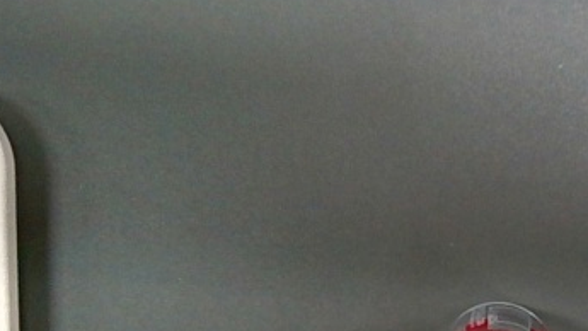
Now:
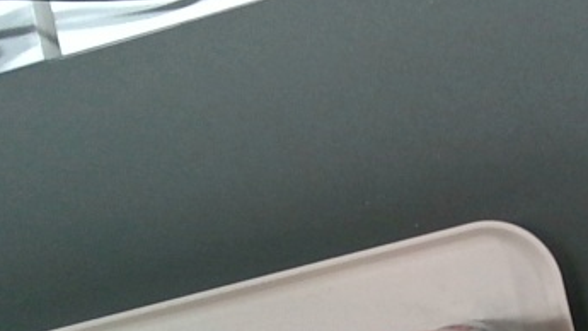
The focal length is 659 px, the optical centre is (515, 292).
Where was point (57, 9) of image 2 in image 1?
out of view
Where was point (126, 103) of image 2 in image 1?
out of view
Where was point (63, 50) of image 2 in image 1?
out of view
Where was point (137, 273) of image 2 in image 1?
out of view
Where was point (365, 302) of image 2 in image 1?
out of view
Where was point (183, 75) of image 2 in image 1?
out of view
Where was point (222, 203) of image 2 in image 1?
out of view
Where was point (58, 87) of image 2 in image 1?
out of view
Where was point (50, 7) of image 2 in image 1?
out of view
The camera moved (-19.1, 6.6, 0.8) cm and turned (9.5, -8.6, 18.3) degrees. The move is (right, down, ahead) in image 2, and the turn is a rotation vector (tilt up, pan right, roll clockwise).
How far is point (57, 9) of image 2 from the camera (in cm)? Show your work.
Same point in image 1: out of view, so can't triangulate
Estimated depth ≈ 33.9 cm
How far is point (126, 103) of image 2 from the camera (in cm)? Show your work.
Same point in image 1: out of view, so can't triangulate
Estimated depth ≈ 32.8 cm
